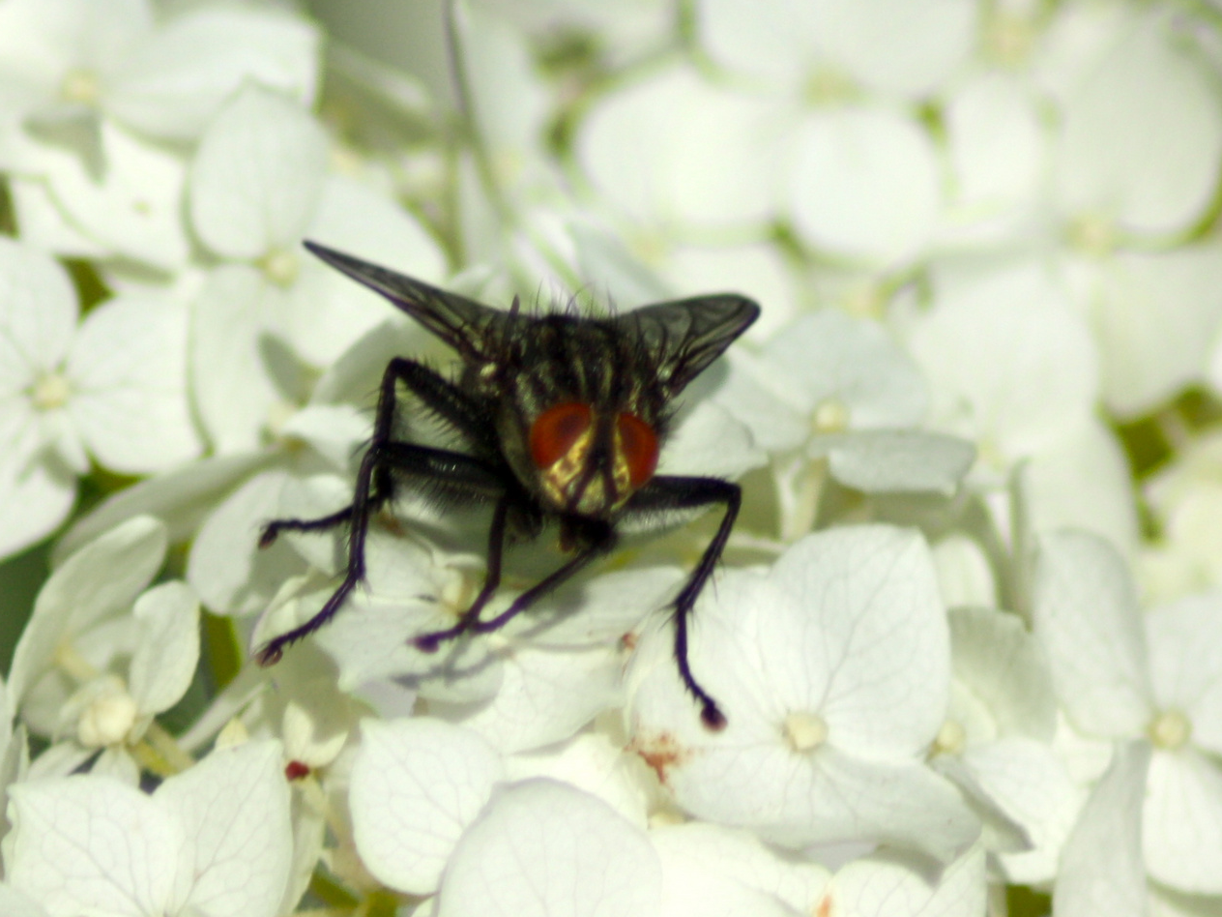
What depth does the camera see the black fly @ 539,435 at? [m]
0.06
